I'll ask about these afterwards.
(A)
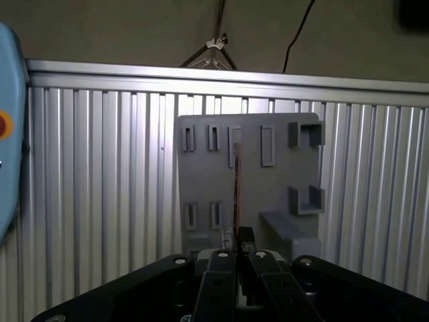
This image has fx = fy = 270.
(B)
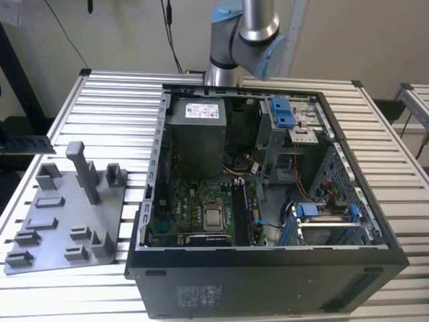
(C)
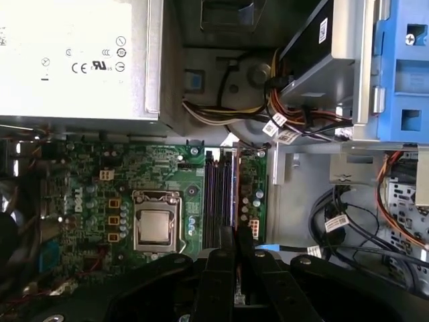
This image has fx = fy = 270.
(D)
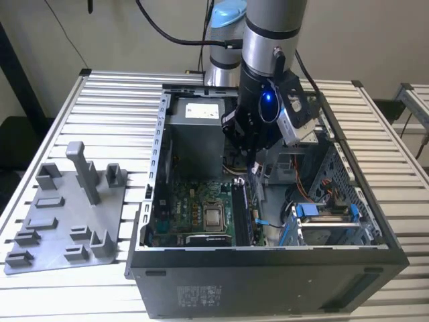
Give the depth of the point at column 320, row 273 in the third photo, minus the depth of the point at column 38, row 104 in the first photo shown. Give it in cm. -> -26.0 cm
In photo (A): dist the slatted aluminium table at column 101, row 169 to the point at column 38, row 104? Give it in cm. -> around 12.2 cm
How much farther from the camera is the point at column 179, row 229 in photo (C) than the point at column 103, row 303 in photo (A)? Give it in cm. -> 20.6 cm
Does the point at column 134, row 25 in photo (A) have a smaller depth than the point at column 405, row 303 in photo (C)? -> no
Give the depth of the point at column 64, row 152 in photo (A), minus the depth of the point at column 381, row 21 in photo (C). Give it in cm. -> 23.1 cm
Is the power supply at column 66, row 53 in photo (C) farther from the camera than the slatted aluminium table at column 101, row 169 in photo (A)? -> no
